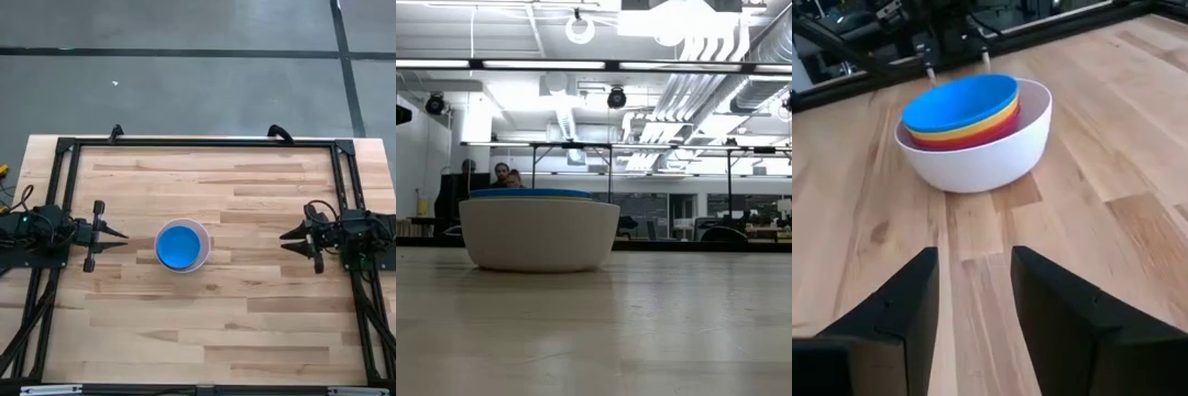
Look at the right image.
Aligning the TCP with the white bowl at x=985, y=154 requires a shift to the right.
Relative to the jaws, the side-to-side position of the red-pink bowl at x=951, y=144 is 0.6 centimeters to the left.
